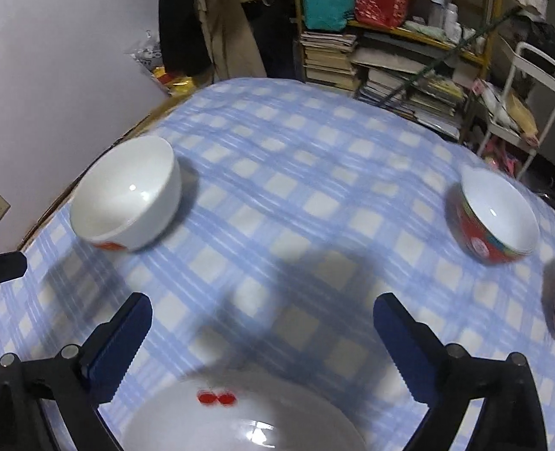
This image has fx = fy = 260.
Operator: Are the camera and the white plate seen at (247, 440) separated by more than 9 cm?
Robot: yes
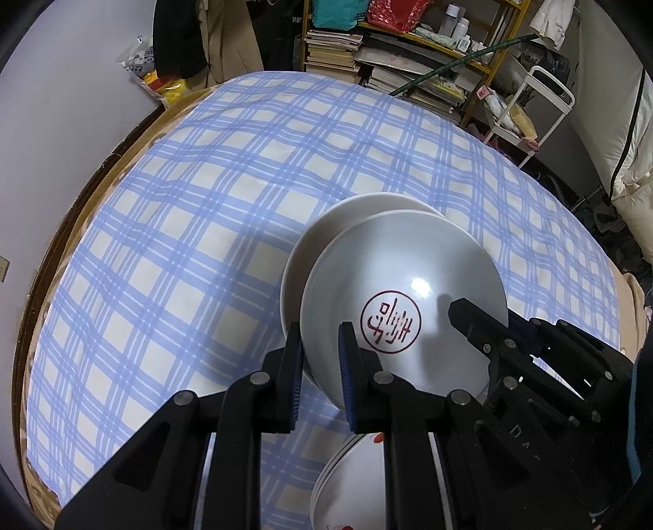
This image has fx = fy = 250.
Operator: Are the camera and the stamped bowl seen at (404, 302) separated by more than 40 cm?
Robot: no
